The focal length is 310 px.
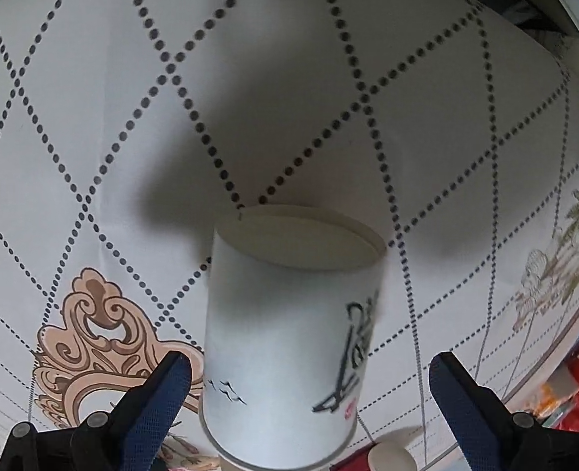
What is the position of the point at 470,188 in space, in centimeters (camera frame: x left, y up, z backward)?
(-8.6, 2.5, -12.9)

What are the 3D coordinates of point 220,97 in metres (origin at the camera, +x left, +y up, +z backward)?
(0.024, 0.048, -0.098)

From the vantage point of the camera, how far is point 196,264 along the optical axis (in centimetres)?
13.1

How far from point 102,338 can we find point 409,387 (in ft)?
0.74

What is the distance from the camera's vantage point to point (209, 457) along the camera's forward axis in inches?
9.38

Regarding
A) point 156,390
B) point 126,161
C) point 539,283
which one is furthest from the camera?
point 539,283

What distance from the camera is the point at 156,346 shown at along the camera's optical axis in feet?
0.50

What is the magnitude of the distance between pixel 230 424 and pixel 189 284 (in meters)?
0.07

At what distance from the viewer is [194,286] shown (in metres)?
0.14

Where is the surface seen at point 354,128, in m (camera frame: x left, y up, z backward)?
(-0.024, 0.041, -0.110)

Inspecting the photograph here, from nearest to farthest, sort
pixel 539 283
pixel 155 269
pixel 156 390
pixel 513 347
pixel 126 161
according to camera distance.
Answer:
pixel 156 390 → pixel 126 161 → pixel 155 269 → pixel 539 283 → pixel 513 347

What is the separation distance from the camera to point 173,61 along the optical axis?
8.9 cm

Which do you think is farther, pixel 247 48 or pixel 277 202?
pixel 277 202

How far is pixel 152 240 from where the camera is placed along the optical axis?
12.1 centimetres

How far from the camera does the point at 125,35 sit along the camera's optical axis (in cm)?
8.0

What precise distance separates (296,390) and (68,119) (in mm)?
127

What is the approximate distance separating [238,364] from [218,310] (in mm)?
17

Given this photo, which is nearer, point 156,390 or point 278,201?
point 156,390

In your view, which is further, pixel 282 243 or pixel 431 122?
pixel 431 122

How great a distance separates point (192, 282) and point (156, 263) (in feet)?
0.06

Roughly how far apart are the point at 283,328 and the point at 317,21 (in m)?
0.10

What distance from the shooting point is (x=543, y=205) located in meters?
0.14

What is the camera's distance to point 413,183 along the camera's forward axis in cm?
12.5
